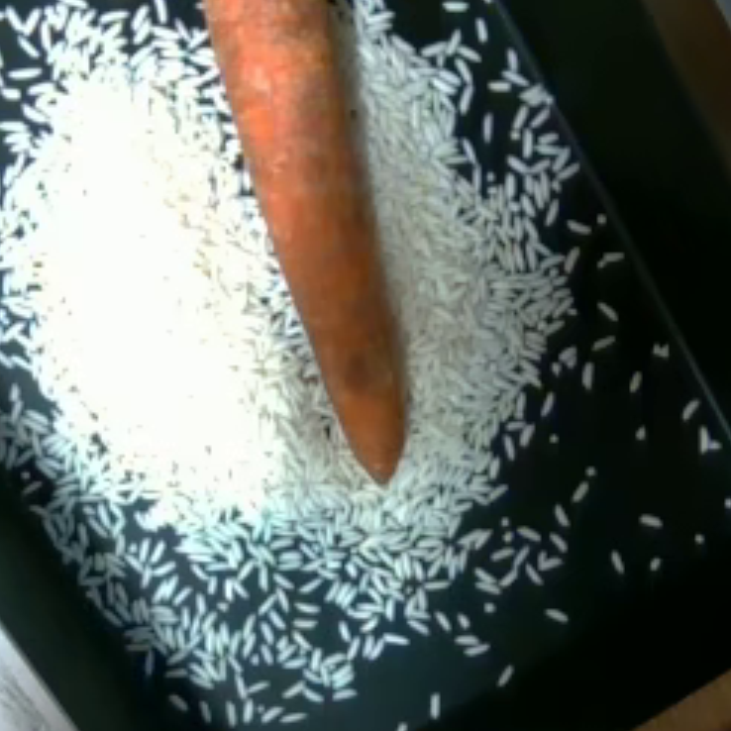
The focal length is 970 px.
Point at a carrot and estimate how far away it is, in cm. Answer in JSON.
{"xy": [268, 16], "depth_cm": 20.4}
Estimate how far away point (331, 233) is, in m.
0.221
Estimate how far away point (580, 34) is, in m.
0.221
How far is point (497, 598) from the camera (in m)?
0.258
